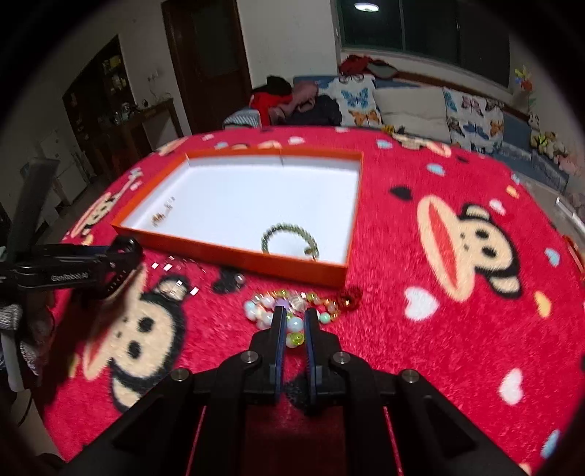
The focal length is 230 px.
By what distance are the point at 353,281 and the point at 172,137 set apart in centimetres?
297.5

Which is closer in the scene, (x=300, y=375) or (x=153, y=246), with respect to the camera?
(x=300, y=375)

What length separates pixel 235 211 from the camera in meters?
0.254

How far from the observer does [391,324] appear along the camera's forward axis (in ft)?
0.498

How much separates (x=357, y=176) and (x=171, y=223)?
0.827 feet

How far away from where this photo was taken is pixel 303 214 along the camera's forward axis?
23.8cm

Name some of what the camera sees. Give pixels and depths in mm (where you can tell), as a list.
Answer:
- gold chain (161, 216)
- red charm (349, 298): 164 mm
- tray (256, 262): 177 mm
- colourful bead bracelet (293, 306)
- green bracelet (289, 238)

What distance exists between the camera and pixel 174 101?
73.10 inches

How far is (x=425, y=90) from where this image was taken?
112.4cm

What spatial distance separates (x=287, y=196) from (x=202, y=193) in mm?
127

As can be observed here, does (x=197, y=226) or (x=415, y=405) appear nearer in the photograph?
(x=415, y=405)

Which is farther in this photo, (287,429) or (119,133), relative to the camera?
(119,133)

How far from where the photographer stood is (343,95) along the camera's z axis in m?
1.329

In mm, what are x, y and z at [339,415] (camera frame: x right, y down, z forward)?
(29, 101, 112)

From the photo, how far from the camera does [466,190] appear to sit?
248mm

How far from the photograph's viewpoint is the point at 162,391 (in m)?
0.052

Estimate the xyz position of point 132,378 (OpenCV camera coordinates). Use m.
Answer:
(-0.134, 0.105, 0.130)

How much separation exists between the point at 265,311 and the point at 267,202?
13.9 cm
